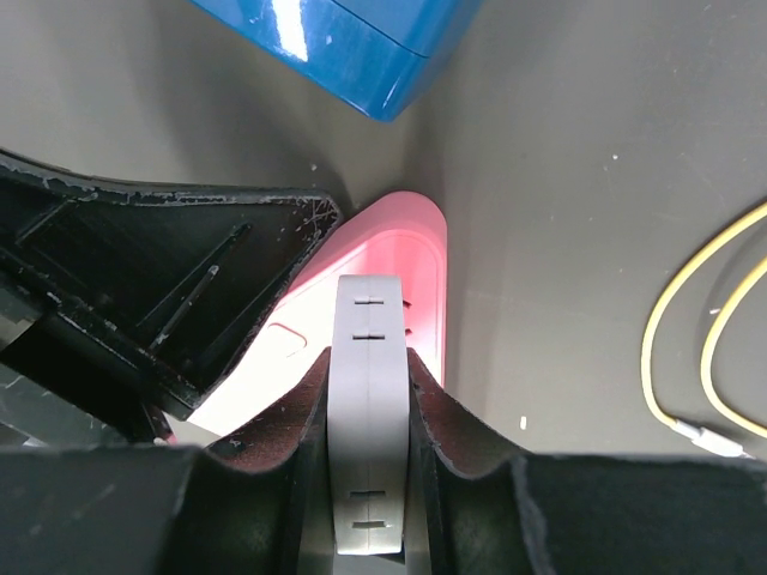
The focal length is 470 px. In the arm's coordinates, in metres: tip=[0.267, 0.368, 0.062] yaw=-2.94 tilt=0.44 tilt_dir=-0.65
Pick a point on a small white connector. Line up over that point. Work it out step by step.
Small white connector: at (704, 437)
Where the gripper would land: (408, 283)
Offset right in the picture ≈ 0.122 m
Offset up in the picture ≈ -0.046 m
Picture right, in the arm's axes = (cos(yaw), sin(yaw)) = (cos(-2.94), sin(-2.94)) = (-0.980, -0.200)
Picture up, in the arm's axes = (-sin(yaw), cos(yaw)) = (0.200, -0.980)
Move = offset right × picture right + offset up × picture up = 0.122 × (-0.980, -0.200) + (-0.046) × (0.200, -0.980) = (-0.129, 0.021) m
New position = tip + move = (0.267, 0.368) + (-0.129, 0.021) = (0.138, 0.389) m
Length of the move = √((-0.129)² + 0.021²) = 0.131 m
Lined up to begin with (within 0.02 m)? 0.131 ≥ 0.02, so no
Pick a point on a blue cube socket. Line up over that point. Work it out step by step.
Blue cube socket: at (374, 53)
Where the gripper would land: (408, 283)
Offset right in the picture ≈ 0.006 m, ignoring height (the point only appears left of the landing spot because of the viewpoint)
Offset up in the picture ≈ 0.088 m
Picture right, in the arm's axes = (cos(yaw), sin(yaw)) = (cos(-2.94), sin(-2.94)) = (-0.980, -0.200)
Picture up, in the arm's axes = (-sin(yaw), cos(yaw)) = (0.200, -0.980)
Move = offset right × picture right + offset up × picture up = 0.006 × (-0.980, -0.200) + 0.088 × (0.200, -0.980) = (0.012, -0.087) m
New position = tip + move = (0.267, 0.368) + (0.012, -0.087) = (0.279, 0.281) m
Length of the move = √(0.012² + (-0.087)²) = 0.088 m
Lined up to begin with (within 0.02 m)? 0.088 ≥ 0.02, so no
